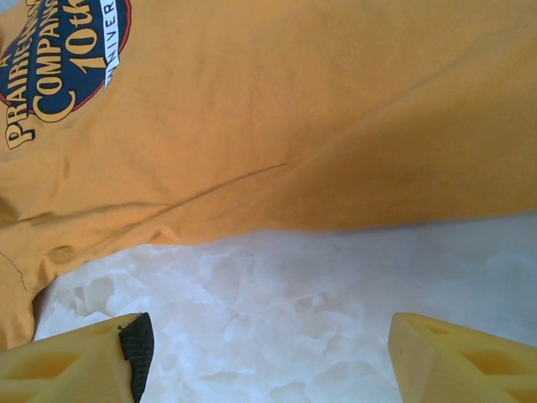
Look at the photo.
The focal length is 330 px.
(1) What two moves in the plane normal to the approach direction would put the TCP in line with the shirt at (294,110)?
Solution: right by 1.6 centimetres, then up by 3.7 centimetres
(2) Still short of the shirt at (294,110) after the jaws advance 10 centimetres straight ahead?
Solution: yes
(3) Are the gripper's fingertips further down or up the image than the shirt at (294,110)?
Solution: down
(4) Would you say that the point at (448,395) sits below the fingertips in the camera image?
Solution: yes
